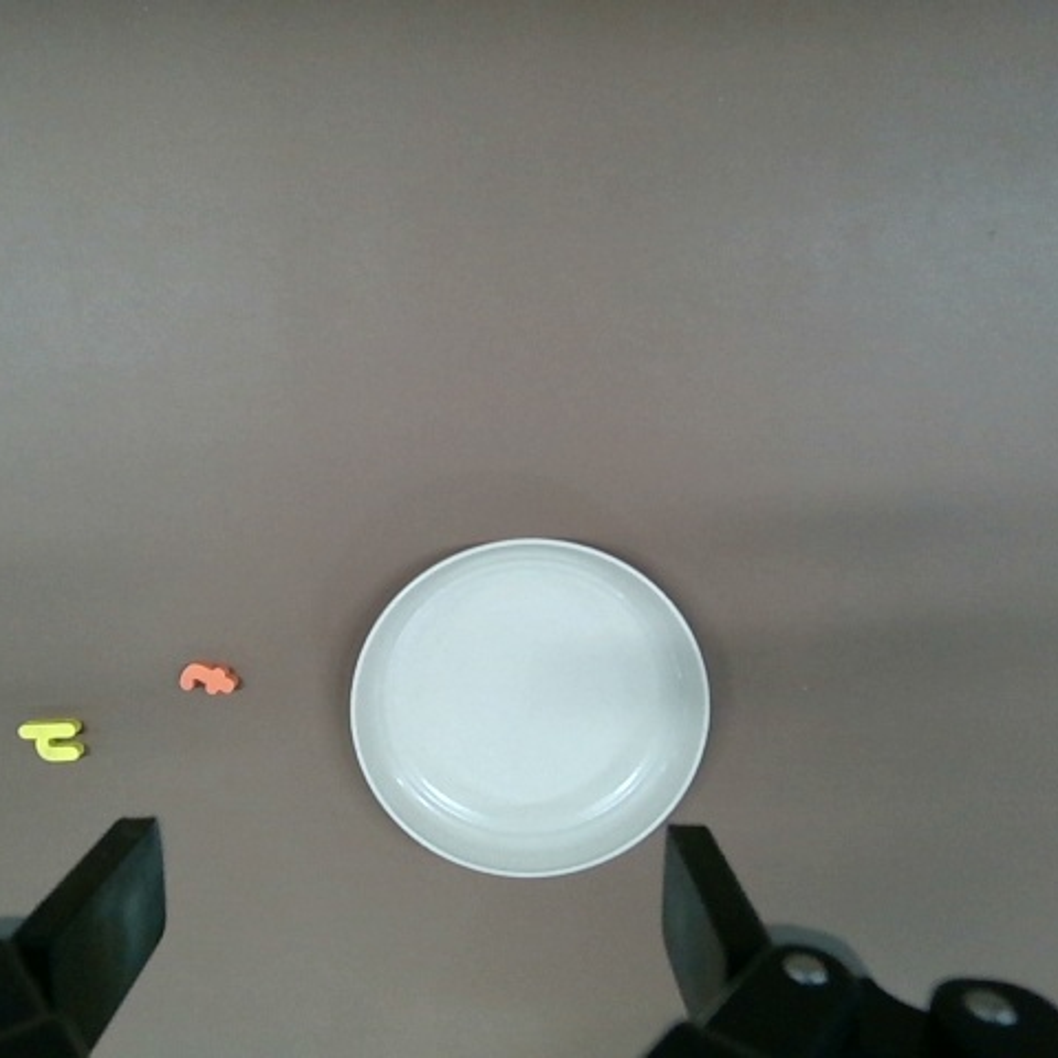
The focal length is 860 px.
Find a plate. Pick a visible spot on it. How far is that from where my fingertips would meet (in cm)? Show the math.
Where the fingertips would meet: at (420, 842), depth ≈ 16.4 cm
Plate: at (532, 699), depth ≈ 49.1 cm
Ahead = object depth - fingertip depth = 49.1 - 16.4 = 32.7 cm
Right of the fingertips ≈ 4.2 cm
Down from the fingertips ≈ 3.6 cm
Straight-line distance = √(ahead² + right² + down²) = √(32.7² + 4.2² + 3.6²) = 33.2 cm
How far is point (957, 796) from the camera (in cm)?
50.0
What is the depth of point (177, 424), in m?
0.47
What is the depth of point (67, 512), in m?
0.48
